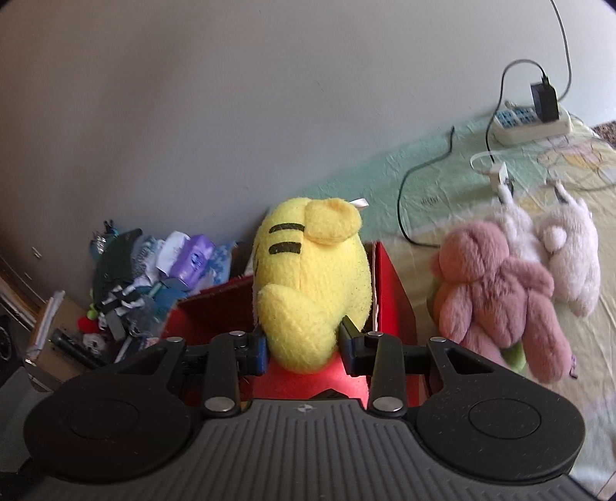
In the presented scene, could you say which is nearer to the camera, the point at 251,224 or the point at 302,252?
the point at 302,252

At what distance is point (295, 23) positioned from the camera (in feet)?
1.324

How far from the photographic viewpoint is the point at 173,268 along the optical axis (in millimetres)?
619

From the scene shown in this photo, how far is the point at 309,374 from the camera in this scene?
11.1 centimetres

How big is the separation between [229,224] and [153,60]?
471mm

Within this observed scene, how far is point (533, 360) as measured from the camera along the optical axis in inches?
5.57

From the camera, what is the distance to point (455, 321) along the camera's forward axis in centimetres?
17.0

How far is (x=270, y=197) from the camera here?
0.654m

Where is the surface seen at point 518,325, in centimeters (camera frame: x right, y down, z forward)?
(13.3, 4.5, 14.6)

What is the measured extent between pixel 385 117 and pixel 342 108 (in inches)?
3.31

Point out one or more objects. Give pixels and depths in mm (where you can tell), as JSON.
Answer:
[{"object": "white power strip", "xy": [531, 123], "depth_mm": 350}, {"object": "open red box", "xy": [393, 285]}, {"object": "table", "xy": [443, 185], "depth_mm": 426}, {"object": "yellow tiger plush", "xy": [312, 285], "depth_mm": 119}, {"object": "white plush", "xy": [574, 247]}, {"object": "pink plush", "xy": [501, 297], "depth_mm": 158}]

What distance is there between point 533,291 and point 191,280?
61.3cm

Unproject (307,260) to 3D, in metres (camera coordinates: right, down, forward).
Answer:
(-0.002, 0.002, 0.122)

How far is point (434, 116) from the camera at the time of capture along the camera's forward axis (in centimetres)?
46.2

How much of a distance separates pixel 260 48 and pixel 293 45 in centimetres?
6.6

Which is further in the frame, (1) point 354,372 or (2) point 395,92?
(2) point 395,92

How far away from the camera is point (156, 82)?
1.685 ft
